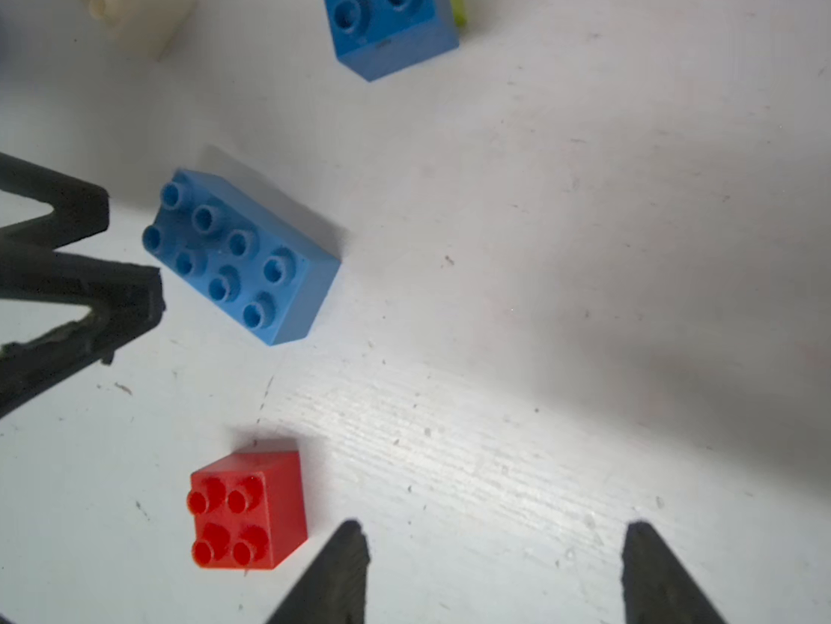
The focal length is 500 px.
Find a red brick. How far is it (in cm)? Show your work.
Position in the image: (245, 512)
Opposite edges: (192, 517), (304, 506)
Size in the image = sqrt((304 - 192)^2 + (517 - 506)^2) = 113 px
Real size: about 3.8 cm
Distance from the camera = focal length * real size / size in the image = 500 * 3.8 / 113 = 16.8 cm
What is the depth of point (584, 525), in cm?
16.3
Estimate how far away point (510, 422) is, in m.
0.169
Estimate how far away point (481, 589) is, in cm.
17.2
